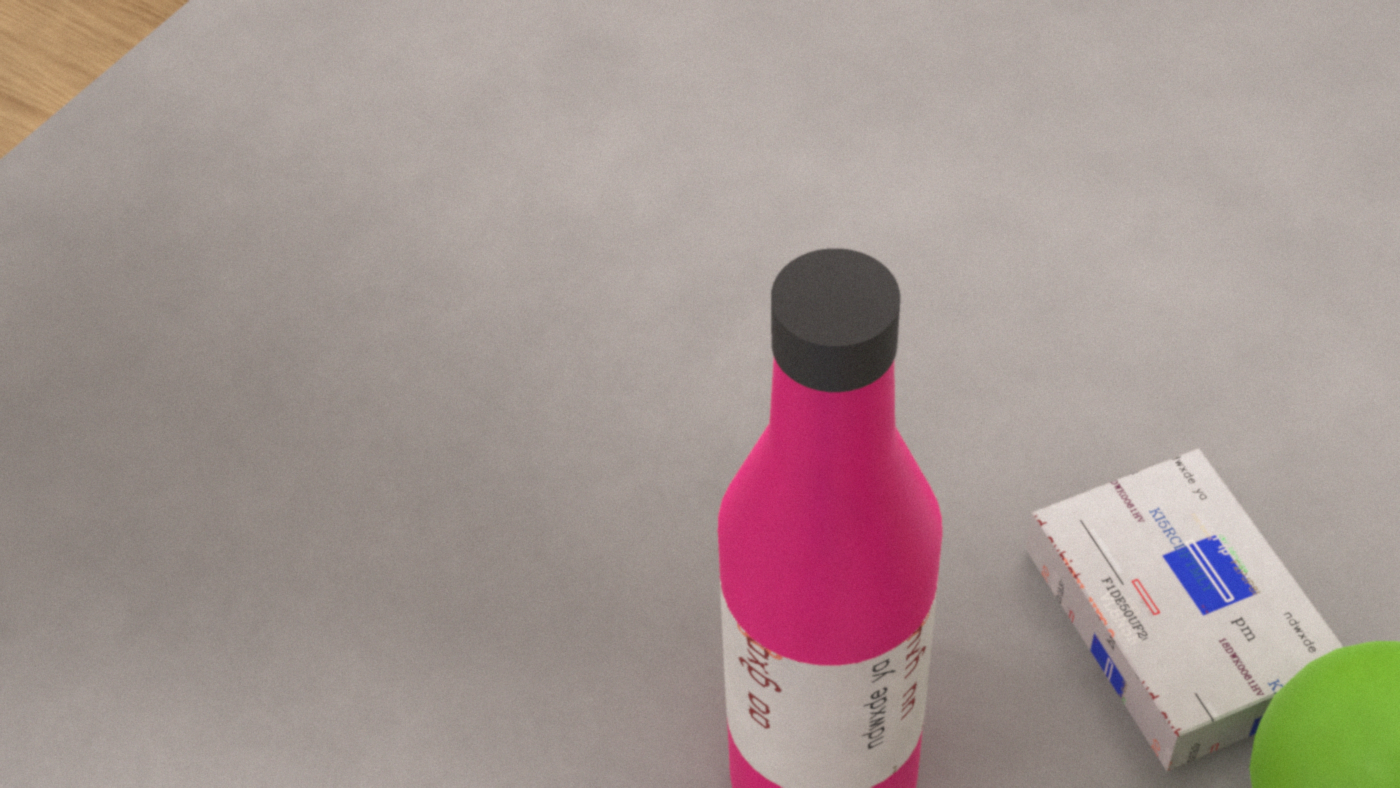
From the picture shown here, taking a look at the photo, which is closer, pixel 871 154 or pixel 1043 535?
pixel 1043 535

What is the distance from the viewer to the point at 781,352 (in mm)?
479

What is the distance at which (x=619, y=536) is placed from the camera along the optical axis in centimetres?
71.6

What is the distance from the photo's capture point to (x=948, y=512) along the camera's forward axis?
2.352 ft

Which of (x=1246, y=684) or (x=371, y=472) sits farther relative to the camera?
(x=371, y=472)

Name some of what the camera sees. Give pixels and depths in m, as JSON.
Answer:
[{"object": "bottle", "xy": [829, 548], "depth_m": 0.518}]

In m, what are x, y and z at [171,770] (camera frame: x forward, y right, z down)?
(0.665, -0.171, 0.122)

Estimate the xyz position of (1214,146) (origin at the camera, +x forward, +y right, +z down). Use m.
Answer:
(0.822, 0.206, -0.099)

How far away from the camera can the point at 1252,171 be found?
81.2cm

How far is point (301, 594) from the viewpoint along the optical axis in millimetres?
705

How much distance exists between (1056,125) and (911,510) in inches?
13.70

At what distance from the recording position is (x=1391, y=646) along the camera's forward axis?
1.976 feet

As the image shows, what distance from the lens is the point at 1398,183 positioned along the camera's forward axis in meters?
0.806

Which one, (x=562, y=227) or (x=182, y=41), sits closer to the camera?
(x=562, y=227)

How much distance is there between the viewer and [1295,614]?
0.659 meters

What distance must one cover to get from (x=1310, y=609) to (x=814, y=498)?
0.228 meters

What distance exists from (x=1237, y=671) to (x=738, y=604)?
189 mm

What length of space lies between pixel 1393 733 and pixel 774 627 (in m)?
0.181
